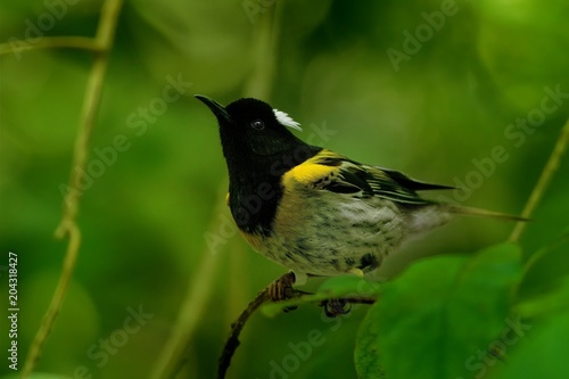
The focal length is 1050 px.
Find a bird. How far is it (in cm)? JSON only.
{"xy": [318, 197], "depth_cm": 50.7}
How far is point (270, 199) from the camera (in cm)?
50.3
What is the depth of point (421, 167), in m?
0.54
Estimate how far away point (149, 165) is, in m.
0.56
